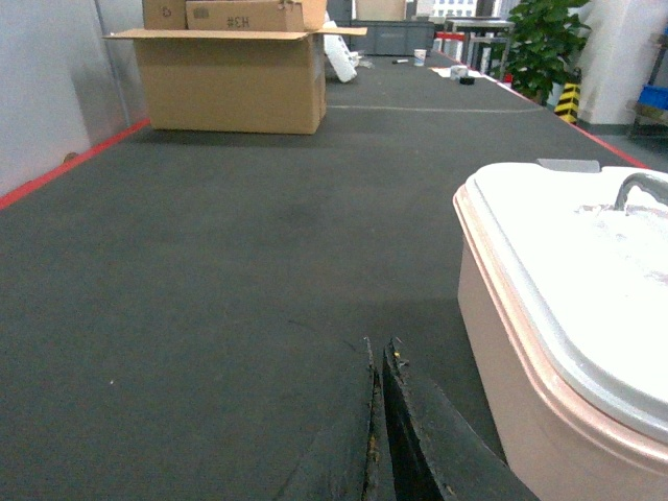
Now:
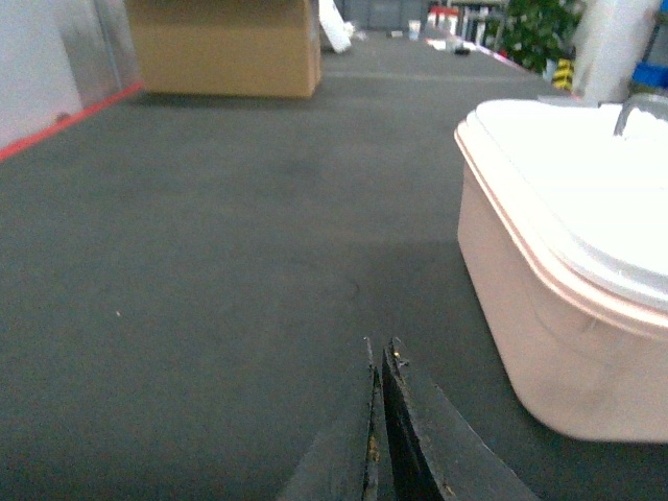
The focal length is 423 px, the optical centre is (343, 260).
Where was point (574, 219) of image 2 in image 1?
[571, 326]
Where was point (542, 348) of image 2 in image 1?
[540, 450]
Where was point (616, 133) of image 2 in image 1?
[617, 207]
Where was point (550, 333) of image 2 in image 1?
[548, 440]
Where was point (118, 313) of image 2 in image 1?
[112, 382]
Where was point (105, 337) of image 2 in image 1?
[98, 411]
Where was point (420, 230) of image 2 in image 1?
[420, 285]
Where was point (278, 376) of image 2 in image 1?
[270, 458]
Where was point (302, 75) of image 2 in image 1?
[306, 112]
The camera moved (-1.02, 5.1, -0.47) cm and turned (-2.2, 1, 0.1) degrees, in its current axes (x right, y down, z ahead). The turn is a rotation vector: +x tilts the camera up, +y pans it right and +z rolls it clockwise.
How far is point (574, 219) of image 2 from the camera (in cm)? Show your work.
Match in image 1: (571, 326)
Lens distortion: small
Corrected for the turn = (571, 326) rotated by (2.2, -1, -0.1) degrees = (561, 309)
Shift in y = 309 - 219 = 90 px
Pixels from centre = 309 - 260 = 49 px
Depth = (focal length * move down - pixels from centre * move ahead) / shift = (423 * 5.1 - 49 * (-0.47)) / 90 = (2157.3 - (-23.03)) / 90 = 2180.33 / 90 = 24.2 cm
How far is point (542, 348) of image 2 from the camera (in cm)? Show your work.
Match in image 1: (540, 450)
Lens distortion: small
Corrected for the turn = (540, 450) rotated by (2.2, -1, -0.1) degrees = (528, 429)
Shift in y = 429 - 348 = 81 px
Pixels from centre = 429 - 260 = 169 px
Depth = (focal length * move down - pixels from centre * move ahead) / shift = (423 * 5.1 - 169 * (-0.47)) / 81 = (2157.3 - (-79.43)) / 81 = 2236.73 / 81 = 27.6 cm
